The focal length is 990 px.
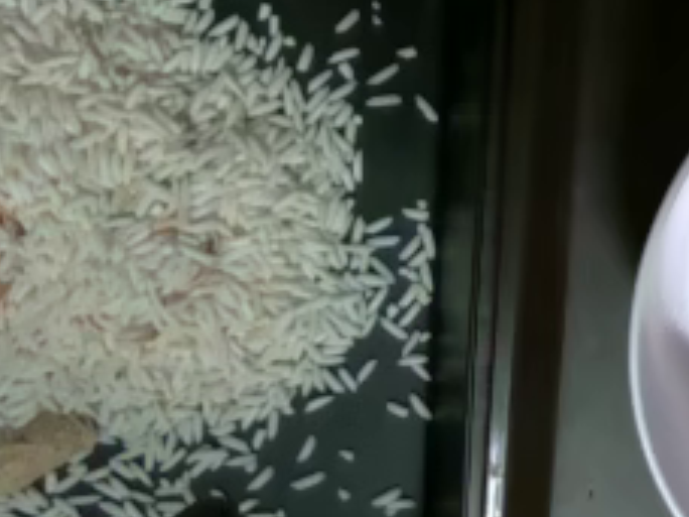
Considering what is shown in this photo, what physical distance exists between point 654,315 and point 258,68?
92 mm

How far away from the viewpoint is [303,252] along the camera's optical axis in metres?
0.207

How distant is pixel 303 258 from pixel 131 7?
0.059 meters

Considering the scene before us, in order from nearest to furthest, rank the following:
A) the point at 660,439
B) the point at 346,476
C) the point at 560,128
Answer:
the point at 660,439
the point at 560,128
the point at 346,476

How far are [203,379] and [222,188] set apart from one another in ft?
0.135

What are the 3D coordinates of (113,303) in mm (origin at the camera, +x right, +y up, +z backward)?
(-44, -9, -212)

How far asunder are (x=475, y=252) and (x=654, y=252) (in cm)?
4.7

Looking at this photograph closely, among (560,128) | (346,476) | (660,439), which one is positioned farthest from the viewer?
(346,476)

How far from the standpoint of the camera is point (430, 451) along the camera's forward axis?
0.217 meters

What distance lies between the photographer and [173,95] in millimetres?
201

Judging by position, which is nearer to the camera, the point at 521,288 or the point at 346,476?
the point at 521,288

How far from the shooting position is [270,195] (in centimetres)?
20.5

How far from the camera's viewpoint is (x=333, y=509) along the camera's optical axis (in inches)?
8.80

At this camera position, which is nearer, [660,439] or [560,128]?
[660,439]

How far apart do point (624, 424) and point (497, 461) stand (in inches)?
1.15

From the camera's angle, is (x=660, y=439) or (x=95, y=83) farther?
(x=95, y=83)

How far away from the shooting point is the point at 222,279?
0.686 ft

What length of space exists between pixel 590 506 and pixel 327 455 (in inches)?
2.31

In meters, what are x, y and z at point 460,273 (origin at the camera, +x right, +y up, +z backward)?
(0.025, -0.003, -0.205)

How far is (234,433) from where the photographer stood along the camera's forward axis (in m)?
0.221

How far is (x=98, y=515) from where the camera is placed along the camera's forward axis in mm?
230

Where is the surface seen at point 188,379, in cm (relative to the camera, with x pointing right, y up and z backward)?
(-3.1, -2.5, -21.7)

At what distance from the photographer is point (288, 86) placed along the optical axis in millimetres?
201
